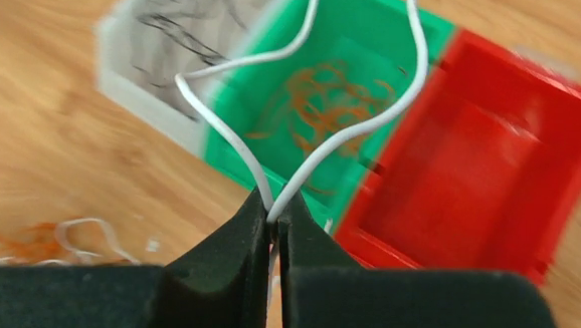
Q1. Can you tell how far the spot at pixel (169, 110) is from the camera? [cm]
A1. I'd say 35.2 centimeters.

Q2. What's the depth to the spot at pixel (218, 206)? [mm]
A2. Estimated at 374 millimeters.

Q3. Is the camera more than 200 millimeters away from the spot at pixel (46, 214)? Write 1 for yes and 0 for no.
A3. 1

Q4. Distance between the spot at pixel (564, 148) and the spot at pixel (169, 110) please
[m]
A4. That's roughly 0.301 meters.

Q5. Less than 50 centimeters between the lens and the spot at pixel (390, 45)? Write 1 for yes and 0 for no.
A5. 1

